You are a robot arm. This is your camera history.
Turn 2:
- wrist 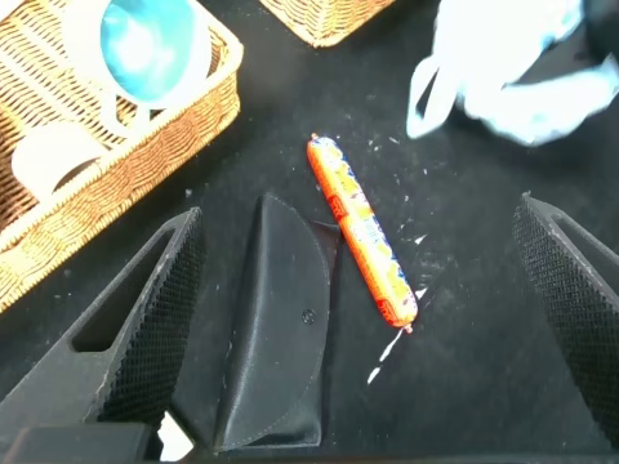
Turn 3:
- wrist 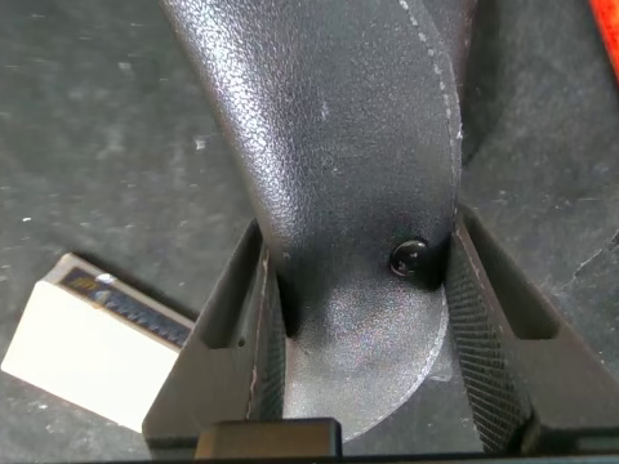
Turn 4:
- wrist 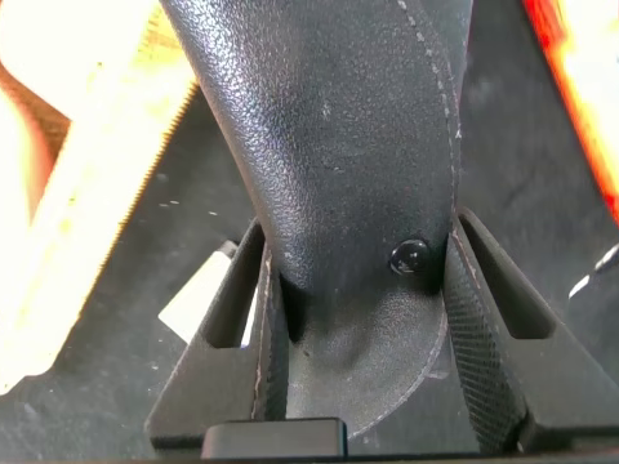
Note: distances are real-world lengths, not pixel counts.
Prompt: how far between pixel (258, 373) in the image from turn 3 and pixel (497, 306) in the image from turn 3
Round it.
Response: Straight line: 5 cm.

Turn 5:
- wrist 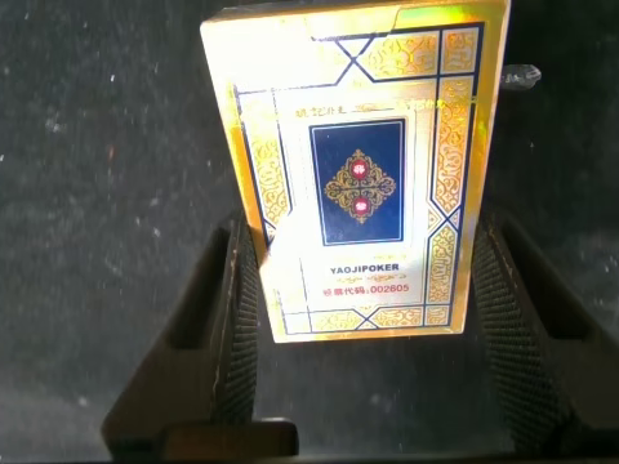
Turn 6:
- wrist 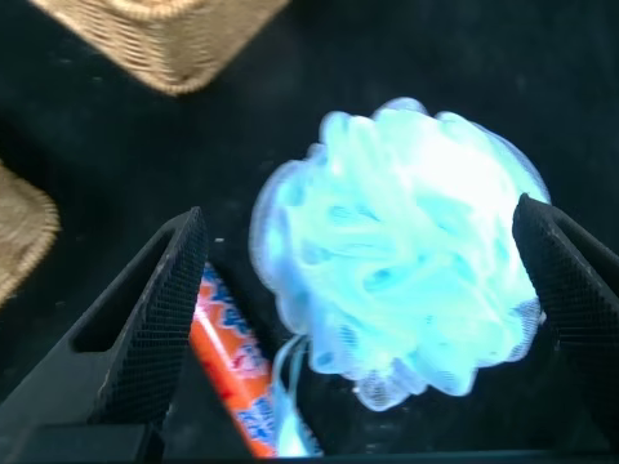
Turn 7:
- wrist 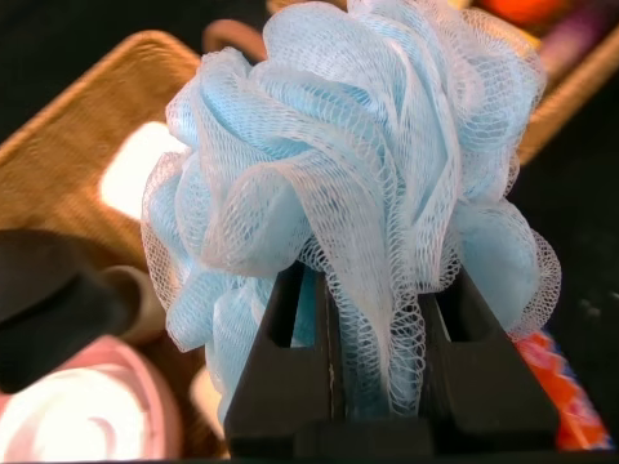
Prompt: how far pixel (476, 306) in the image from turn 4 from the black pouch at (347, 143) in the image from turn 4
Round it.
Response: My estimate is 4 cm.

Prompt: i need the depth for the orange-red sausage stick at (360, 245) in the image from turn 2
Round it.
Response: Looks like 32 cm.

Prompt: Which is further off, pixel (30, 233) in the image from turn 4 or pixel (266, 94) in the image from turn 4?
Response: Pixel (30, 233) in the image from turn 4 is the farther one.

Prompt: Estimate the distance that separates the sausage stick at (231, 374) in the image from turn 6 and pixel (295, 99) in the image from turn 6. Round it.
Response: Around 18 cm, point to point.

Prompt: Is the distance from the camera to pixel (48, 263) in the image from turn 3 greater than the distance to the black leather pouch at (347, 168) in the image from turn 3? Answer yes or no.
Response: yes

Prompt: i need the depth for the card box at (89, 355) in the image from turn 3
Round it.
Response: Somewhere near 17 cm.

